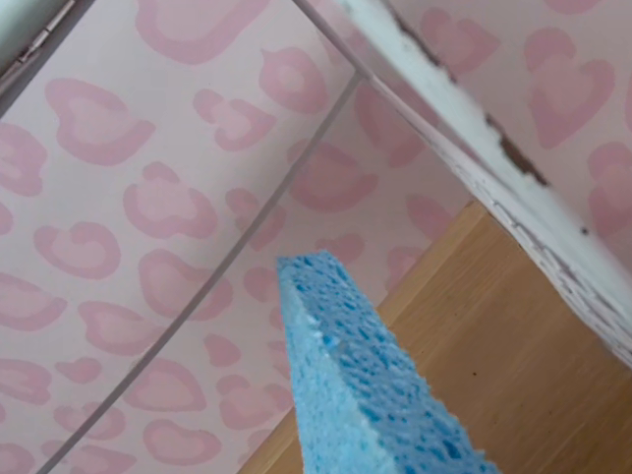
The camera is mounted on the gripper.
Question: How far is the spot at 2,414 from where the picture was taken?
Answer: 27.6 inches

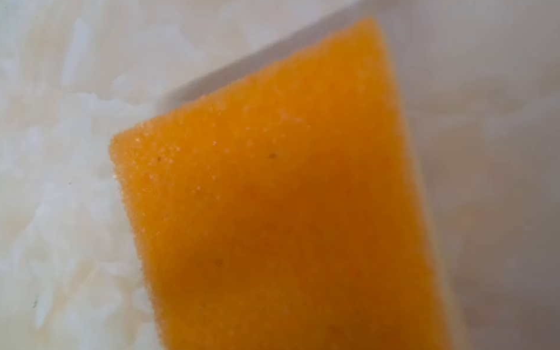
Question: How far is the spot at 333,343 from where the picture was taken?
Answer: 3.6 inches

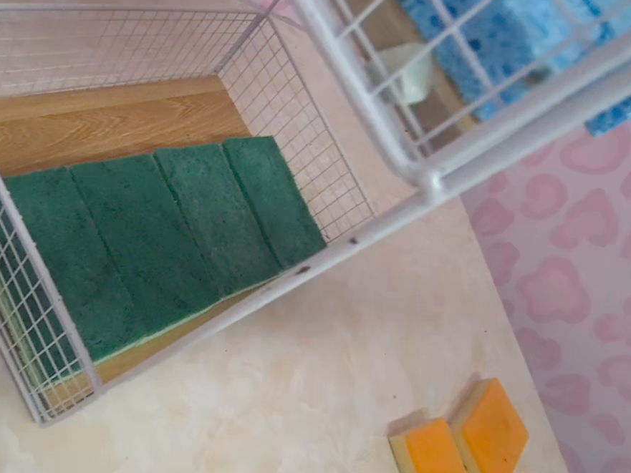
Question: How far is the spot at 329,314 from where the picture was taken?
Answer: 18.6 inches

